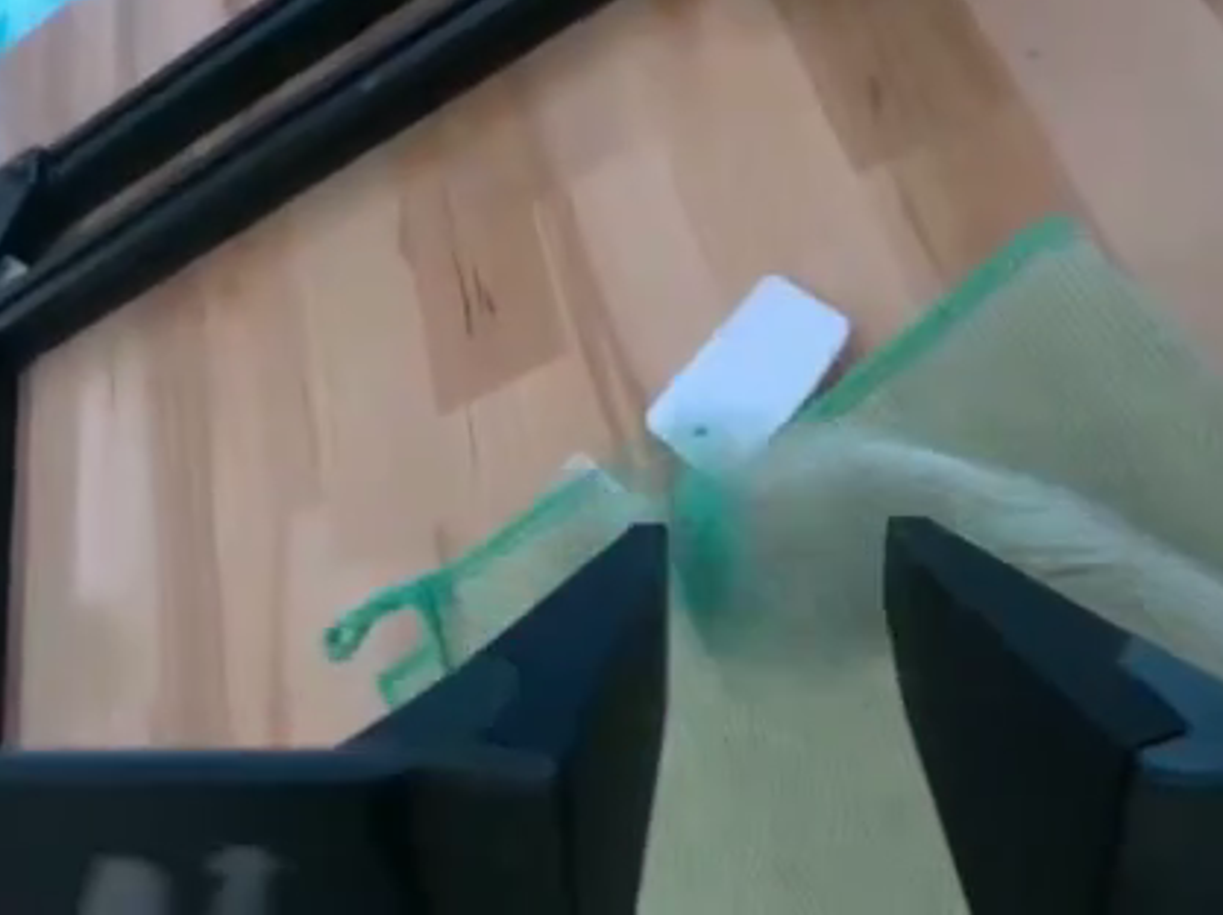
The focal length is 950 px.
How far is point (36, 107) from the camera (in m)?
0.425
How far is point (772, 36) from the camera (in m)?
0.264
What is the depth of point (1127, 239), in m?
0.206
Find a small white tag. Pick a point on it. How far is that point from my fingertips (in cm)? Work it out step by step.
Where the fingertips would meet: pixel (771, 563), depth ≈ 11.0 cm
Small white tag: pixel (728, 400), depth ≈ 22.8 cm
Forward = object depth - fingertip depth = 22.8 - 11.0 = 11.8 cm
Right of the fingertips ≈ 0.1 cm
Down from the fingertips ≈ -1.8 cm
Straight-line distance = √(forward² + right² + down²) = √(11.8² + 0.1² + (-1.8)²) = 11.9 cm
